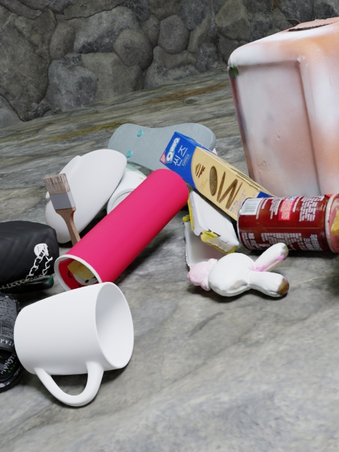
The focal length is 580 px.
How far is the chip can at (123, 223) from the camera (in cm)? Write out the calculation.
Opposite edges: (64, 289), (183, 180)
Actual size across the view: about 21.3 cm
Size in the image = sqrt((183 - 64)^2 + (289 - 180)^2) = 161 px
Depth = focal length * actual size / size in the image = 580 * 21.3 / 161 = 76.7 cm
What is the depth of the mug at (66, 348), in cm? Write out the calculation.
Opposite edges: (77, 287), (77, 406)
Actual size across the view: about 11.1 cm
Size in the image = 406 - 287 = 119 px
Depth = focal length * actual size / size in the image = 580 * 11.1 / 119 = 54.1 cm
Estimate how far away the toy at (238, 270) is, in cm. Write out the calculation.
Opposite edges: (188, 279), (285, 277)
Actual size across the view: about 11.0 cm
Size in the image = sqrt((285 - 188)^2 + (279 - 277)^2) = 97 px
Depth = focal length * actual size / size in the image = 580 * 11.0 / 97 = 65.8 cm
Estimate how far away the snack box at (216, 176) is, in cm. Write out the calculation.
Opposite edges: (175, 132), (261, 197)
Actual size across the view: about 15.9 cm
Size in the image = sqrt((261 - 175)^2 + (197 - 132)^2) = 108 px
Depth = focal length * actual size / size in the image = 580 * 15.9 / 108 = 85.4 cm
